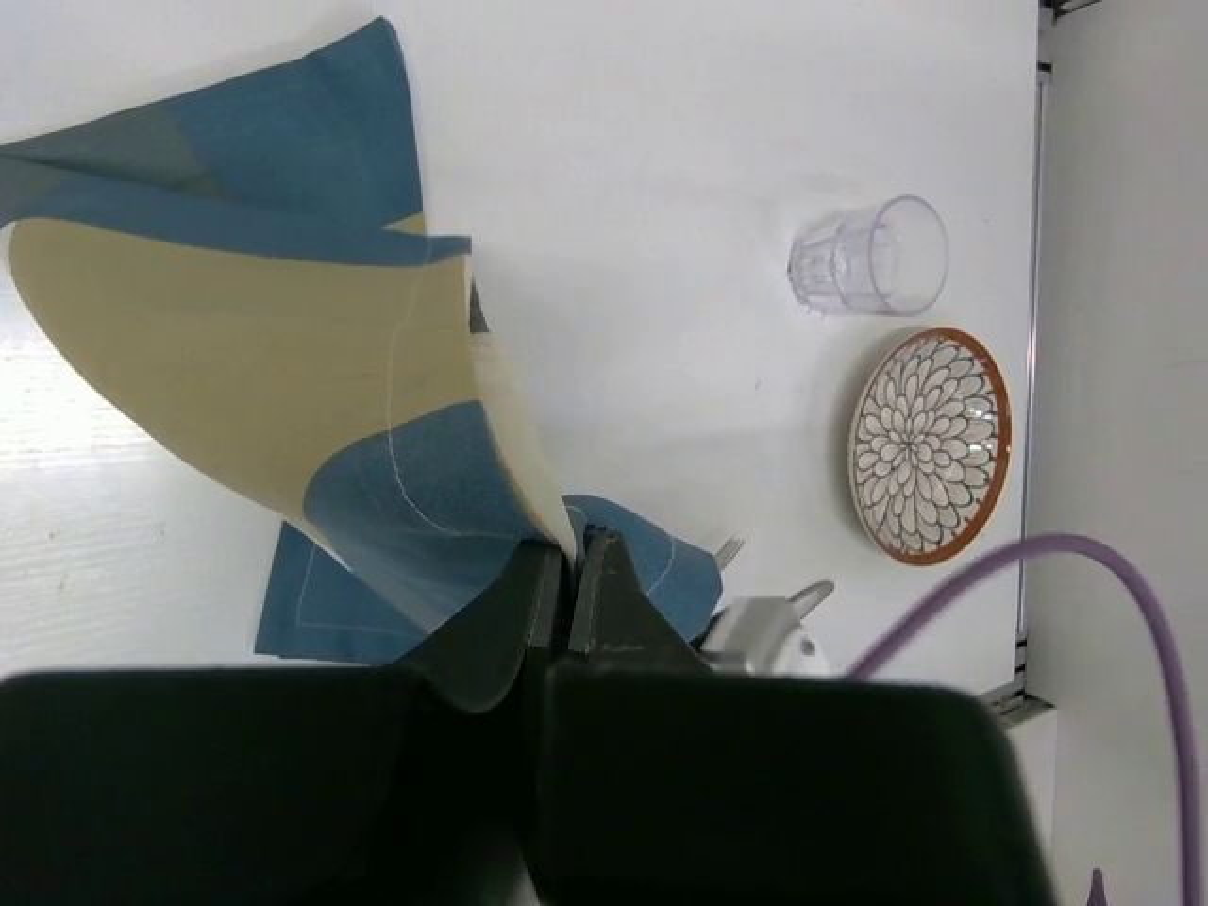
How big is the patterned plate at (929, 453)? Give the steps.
Real span ≈ 20.2 cm
Edges: (930, 331), (930, 563)
Span in the image = 563 - 331 = 232 px
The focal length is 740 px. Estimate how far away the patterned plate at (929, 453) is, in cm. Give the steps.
Distance = focal length · real span / span in the image = 740 · 20.2 / 232 = 64.4 cm
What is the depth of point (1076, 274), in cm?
75.9
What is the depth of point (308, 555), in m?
0.42
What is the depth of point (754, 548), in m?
0.59
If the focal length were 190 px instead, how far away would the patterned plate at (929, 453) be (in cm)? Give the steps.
Distance = focal length · real span / span in the image = 190 · 20.2 / 232 = 16.5 cm
